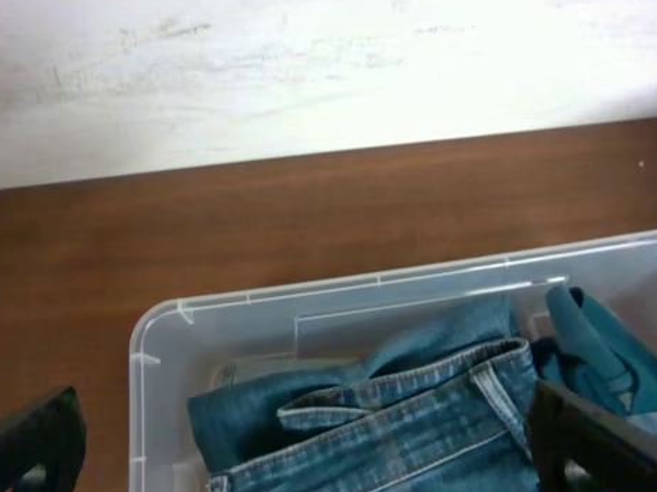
<question>In the wrist camera image, does the gripper need to move up or down to point straight at the garment at 389,426?</question>
<answer>Down, in its own frame.</answer>
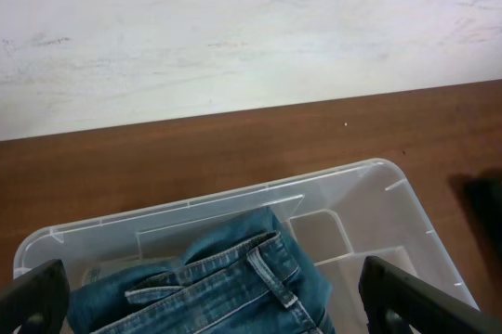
<question>In the wrist camera image, does the gripper need to move up or down to point straight at the garment at 244,286?</question>
<answer>Down, in its own frame.</answer>
